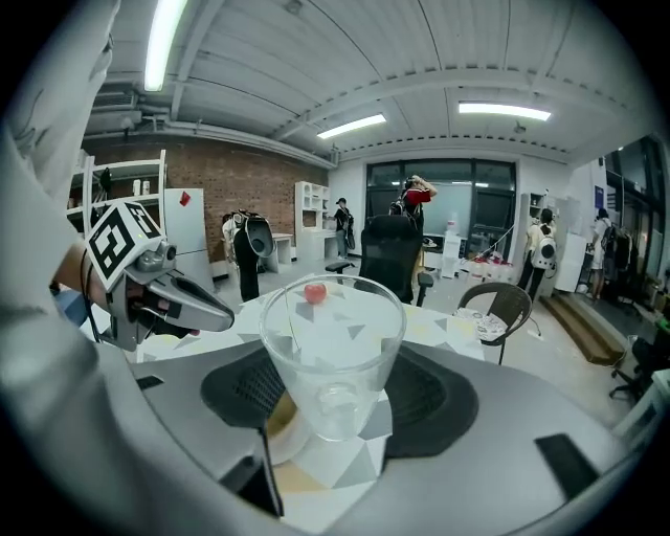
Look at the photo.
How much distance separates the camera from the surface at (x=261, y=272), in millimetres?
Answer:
Approximately 2986 millimetres
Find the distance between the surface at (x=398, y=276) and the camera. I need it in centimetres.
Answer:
Approximately 120 centimetres
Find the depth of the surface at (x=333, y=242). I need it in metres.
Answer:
Approximately 4.16 metres
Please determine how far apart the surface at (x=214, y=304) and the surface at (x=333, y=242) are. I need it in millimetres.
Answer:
Approximately 4045 millimetres
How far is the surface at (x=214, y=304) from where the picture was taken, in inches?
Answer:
Approximately 6 inches
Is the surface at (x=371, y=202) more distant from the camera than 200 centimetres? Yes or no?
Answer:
Yes
